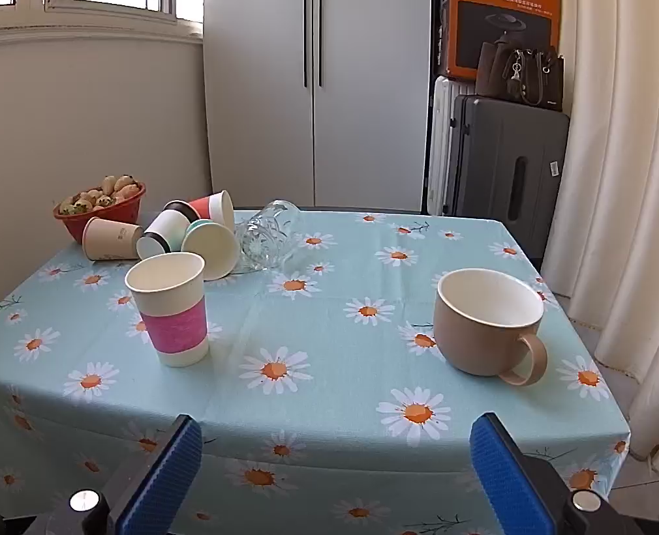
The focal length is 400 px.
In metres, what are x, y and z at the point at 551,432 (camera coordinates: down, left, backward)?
(0.130, -0.183, -0.271)

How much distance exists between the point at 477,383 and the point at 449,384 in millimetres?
27

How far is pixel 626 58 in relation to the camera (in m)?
0.749

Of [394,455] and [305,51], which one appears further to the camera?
[305,51]

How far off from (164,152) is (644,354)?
1.769m

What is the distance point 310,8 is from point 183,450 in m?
1.808

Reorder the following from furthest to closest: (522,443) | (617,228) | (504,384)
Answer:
(617,228), (504,384), (522,443)

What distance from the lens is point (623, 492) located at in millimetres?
575

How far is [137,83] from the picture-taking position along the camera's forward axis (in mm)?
1193

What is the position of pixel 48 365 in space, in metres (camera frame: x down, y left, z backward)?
(0.095, 0.304, -0.346)

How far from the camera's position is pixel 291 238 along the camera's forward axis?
54.1cm

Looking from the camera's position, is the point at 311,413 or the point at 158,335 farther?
the point at 158,335

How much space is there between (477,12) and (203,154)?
1358mm

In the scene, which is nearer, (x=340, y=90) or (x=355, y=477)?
(x=355, y=477)

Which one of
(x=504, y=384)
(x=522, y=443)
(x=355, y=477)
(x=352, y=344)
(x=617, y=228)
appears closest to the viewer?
(x=522, y=443)

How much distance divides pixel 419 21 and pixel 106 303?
5.314ft

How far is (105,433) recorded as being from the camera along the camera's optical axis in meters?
0.313

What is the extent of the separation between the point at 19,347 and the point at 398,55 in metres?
1.668

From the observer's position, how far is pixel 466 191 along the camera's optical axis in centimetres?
128.7

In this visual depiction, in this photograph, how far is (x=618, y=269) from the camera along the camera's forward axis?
0.935 meters

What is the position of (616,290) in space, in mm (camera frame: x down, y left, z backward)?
(40, -840, -959)

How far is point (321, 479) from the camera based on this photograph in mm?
301

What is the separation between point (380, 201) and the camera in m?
1.842
